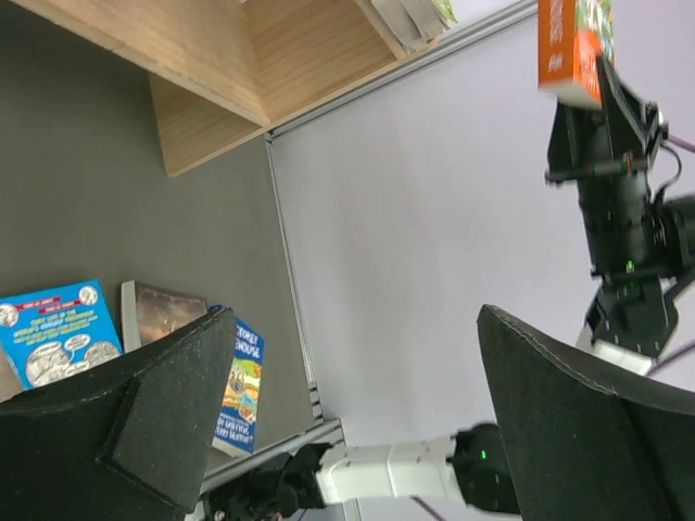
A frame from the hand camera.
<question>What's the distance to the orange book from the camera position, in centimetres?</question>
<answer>27.2 centimeters.</answer>
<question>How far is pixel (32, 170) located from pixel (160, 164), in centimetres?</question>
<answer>20.5 centimeters.</answer>
